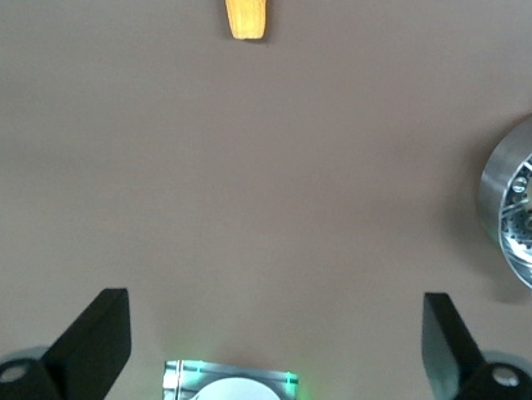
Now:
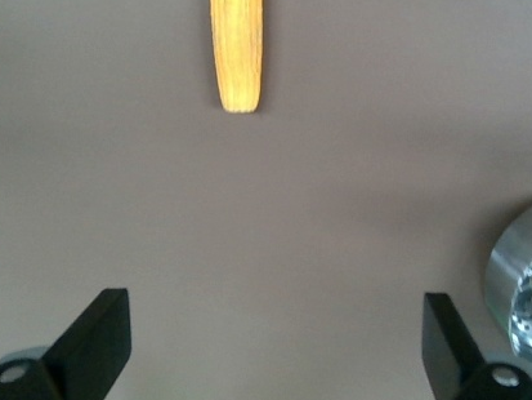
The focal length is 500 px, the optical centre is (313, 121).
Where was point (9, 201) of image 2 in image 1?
[45, 132]
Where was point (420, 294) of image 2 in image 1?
[419, 212]
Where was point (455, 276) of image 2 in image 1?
[451, 196]
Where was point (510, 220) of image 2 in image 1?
[500, 139]
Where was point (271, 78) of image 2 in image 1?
[275, 10]
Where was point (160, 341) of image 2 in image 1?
[182, 260]
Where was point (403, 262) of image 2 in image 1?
[402, 181]
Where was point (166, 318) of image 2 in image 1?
[187, 238]
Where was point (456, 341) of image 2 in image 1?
on the gripper
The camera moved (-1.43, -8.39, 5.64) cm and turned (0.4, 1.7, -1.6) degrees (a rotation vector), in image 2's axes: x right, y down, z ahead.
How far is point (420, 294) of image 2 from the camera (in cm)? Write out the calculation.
Match in image 1: (419, 212)
Lens distortion: small
Without the rotation = (419, 212) rotated by (-0.4, -1.7, 1.6) degrees = (401, 218)
Shift in y = 218 - 294 = -76 px
Pixels from centre = 218 - 121 = 97 px
Depth = (focal length * move down - pixels from centre * move ahead) / shift = (500 * (-8.39) - 97 * 5.64) / (-76) = (-4195 - 547.08) / (-76) = -4742.08 / (-76) = 62.4 cm
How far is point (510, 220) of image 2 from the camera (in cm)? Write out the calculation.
Match in image 1: (500, 139)
Lens distortion: small
Without the rotation = (500, 139) rotated by (-0.4, -1.7, 1.6) degrees = (483, 147)
Shift in y = 147 - 220 = -73 px
Pixels from centre = 147 - 121 = 26 px
Depth = (focal length * move down - pixels from centre * move ahead) / shift = (500 * (-8.39) - 26 * 5.64) / (-73) = (-4195 - 146.64) / (-73) = -4341.64 / (-73) = 59.5 cm
